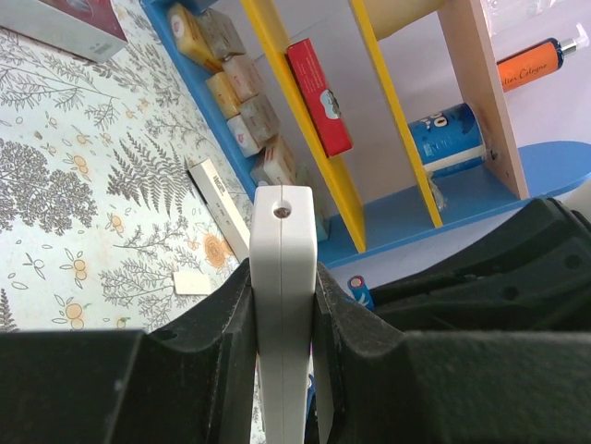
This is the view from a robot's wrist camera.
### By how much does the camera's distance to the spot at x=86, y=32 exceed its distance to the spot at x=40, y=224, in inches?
2.6 inches

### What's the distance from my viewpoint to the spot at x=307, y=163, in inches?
32.1 inches

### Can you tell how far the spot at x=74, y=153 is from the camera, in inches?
12.3 inches

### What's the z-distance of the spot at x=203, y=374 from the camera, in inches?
2.0 inches

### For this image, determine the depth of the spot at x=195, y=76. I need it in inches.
22.1 inches

